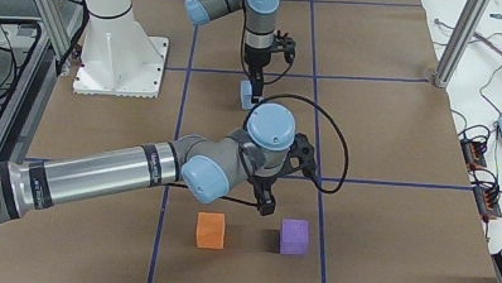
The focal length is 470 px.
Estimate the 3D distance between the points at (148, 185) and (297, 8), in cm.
112.1
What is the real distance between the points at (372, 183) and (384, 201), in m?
0.059
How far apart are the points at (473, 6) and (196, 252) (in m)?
0.951
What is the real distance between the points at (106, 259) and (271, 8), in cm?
71.9
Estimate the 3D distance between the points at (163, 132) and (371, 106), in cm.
62.2
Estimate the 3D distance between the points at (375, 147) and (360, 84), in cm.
25.5
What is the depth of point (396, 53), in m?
1.522
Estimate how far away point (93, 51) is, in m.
1.422
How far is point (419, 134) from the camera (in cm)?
132.3
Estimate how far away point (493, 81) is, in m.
1.602
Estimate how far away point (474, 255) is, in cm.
110.6
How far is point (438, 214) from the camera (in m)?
1.174
